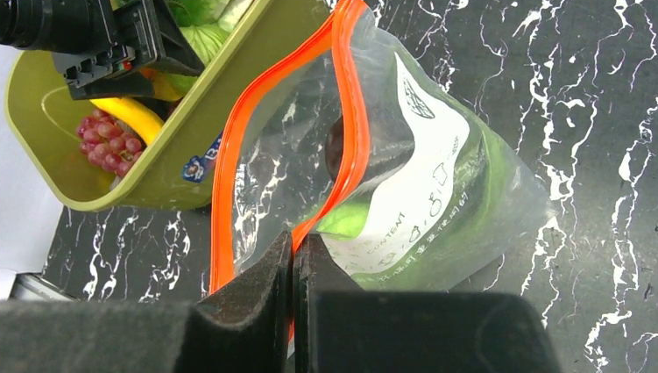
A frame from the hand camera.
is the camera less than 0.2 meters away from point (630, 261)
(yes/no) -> no
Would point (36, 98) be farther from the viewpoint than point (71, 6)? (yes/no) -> yes
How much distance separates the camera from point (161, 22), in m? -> 0.325 meters
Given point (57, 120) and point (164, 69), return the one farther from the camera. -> point (57, 120)
